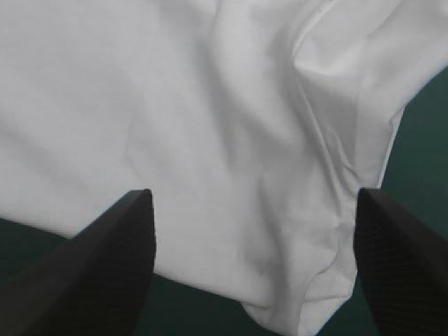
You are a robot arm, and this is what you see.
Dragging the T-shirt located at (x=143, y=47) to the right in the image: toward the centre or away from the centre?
toward the centre
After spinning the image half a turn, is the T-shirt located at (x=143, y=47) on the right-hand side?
yes
